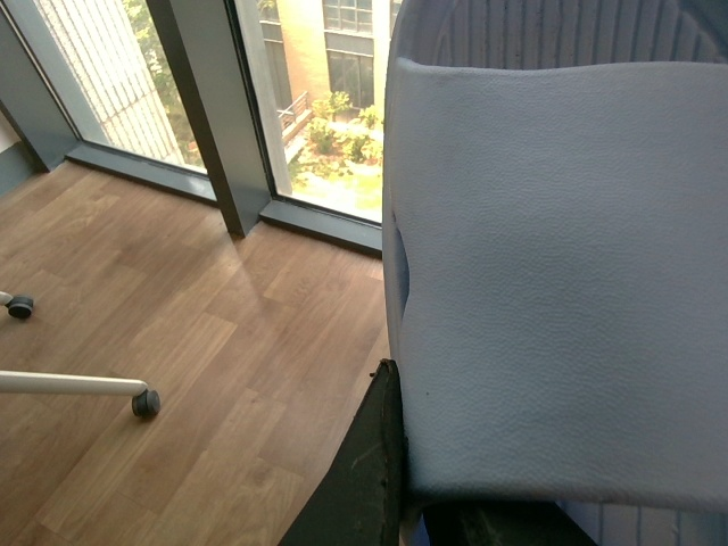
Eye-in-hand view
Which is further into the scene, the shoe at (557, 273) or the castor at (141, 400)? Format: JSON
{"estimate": "castor"}
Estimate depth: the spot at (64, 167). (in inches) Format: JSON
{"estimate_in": 58.5}
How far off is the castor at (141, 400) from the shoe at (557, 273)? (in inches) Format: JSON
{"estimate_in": 37.3}
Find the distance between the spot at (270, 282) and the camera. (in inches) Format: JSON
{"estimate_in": 43.0}
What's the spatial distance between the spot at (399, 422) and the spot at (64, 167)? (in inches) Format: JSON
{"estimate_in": 69.8}
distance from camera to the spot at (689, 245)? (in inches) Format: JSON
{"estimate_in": 2.6}
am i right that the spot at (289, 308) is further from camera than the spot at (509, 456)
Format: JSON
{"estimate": true}
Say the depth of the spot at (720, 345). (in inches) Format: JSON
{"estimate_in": 2.4}
